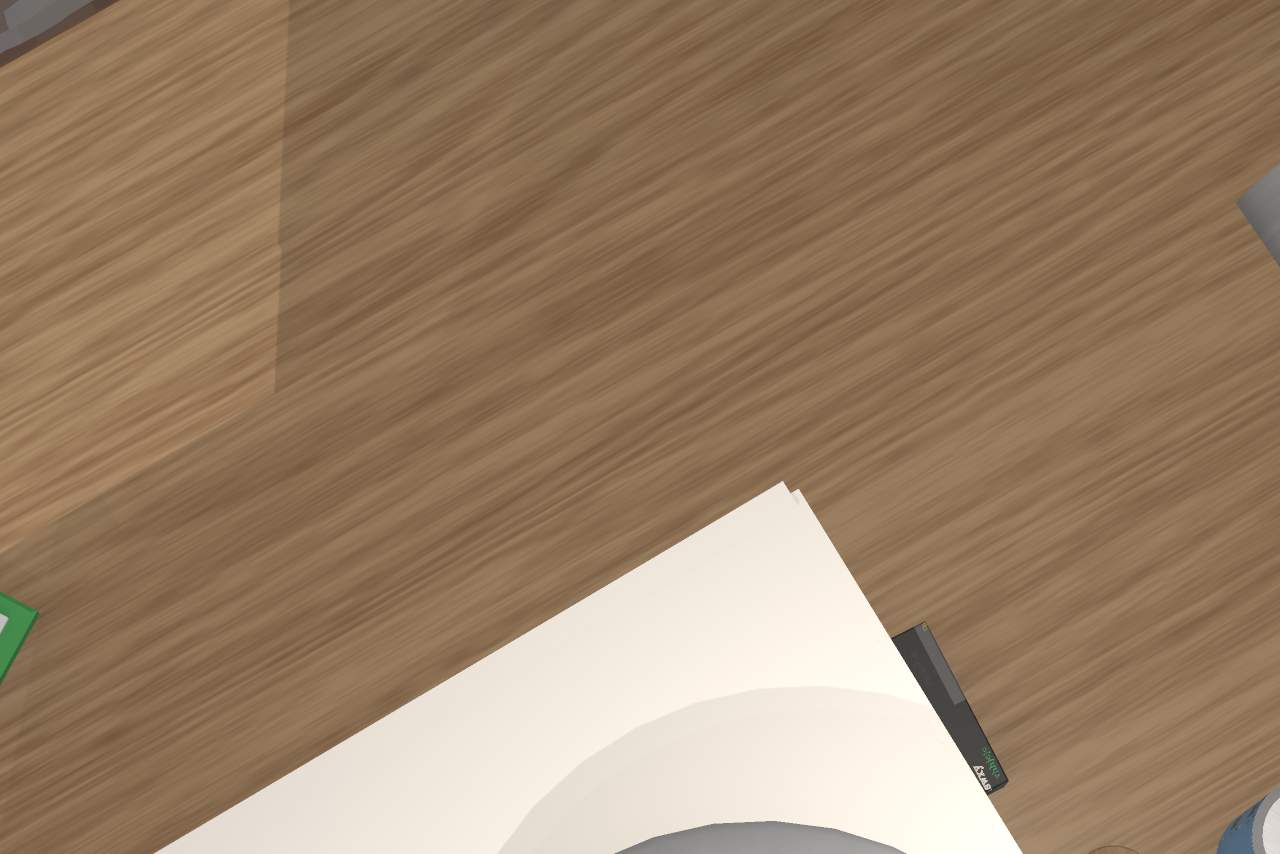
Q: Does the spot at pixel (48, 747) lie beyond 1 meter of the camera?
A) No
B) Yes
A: B) Yes
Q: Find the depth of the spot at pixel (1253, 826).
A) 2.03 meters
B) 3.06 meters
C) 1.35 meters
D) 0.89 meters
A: A) 2.03 meters
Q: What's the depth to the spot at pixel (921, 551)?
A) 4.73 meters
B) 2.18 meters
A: B) 2.18 meters
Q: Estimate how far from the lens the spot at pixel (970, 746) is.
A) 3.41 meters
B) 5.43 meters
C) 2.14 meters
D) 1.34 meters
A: C) 2.14 meters
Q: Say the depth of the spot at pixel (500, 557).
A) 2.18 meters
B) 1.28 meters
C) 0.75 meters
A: A) 2.18 meters
